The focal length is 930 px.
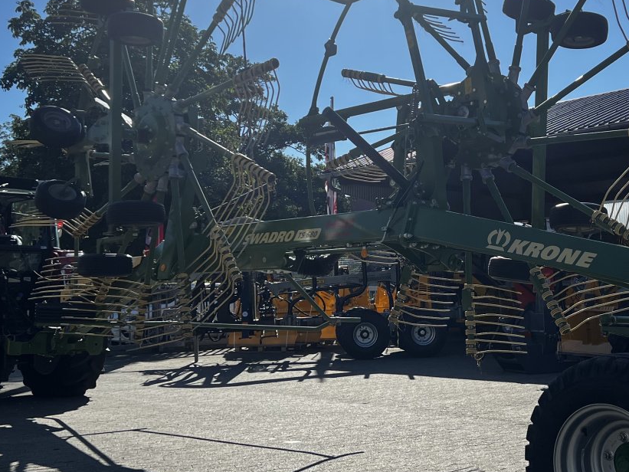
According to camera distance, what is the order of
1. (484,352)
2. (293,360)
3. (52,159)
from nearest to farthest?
(484,352) < (293,360) < (52,159)

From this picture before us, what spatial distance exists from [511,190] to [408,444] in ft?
32.6

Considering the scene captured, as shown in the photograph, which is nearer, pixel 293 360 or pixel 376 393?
pixel 376 393

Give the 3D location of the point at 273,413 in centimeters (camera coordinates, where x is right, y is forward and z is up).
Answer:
(-39, 939, -176)

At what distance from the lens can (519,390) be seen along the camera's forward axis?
427 inches

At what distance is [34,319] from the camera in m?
9.38

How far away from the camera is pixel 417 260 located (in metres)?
6.55

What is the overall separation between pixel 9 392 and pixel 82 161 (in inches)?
187

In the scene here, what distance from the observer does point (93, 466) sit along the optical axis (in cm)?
662

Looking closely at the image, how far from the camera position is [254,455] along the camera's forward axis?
691cm

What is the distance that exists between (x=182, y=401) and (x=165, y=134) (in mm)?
4239

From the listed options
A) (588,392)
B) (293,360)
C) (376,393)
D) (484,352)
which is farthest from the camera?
(293,360)

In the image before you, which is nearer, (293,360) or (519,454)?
(519,454)

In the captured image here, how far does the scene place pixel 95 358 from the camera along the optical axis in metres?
10.9

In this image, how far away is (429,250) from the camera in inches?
242

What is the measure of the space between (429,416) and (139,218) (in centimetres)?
347

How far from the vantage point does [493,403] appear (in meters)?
9.61

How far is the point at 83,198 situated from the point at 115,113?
0.75 metres

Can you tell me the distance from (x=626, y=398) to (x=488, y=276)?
2.23 metres

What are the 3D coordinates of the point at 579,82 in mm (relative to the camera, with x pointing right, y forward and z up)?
(1725, 5934, 1001)

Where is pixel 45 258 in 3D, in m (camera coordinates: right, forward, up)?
(-3.06, 11.04, -0.25)

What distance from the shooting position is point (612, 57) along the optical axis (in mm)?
5793
